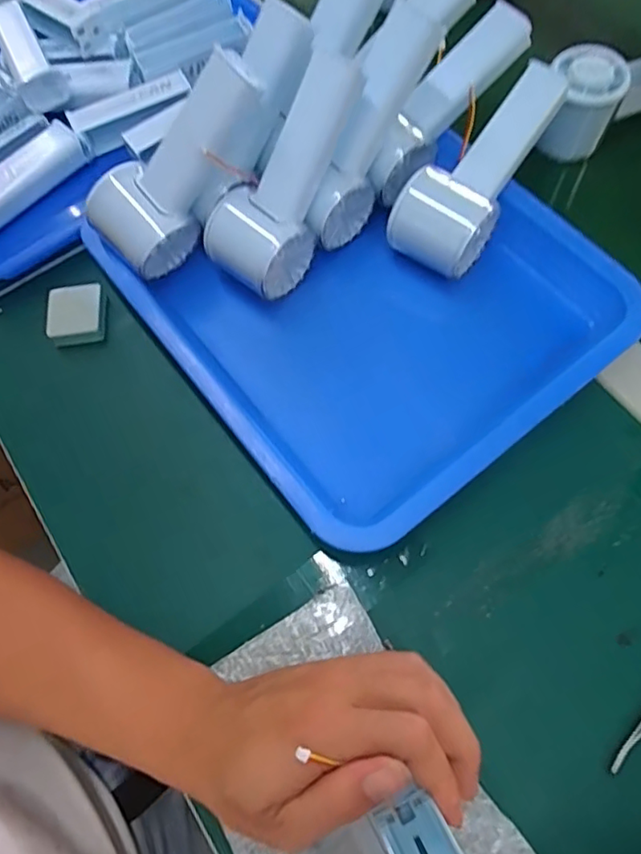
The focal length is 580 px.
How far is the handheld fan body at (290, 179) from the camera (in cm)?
37.7
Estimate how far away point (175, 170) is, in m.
0.347
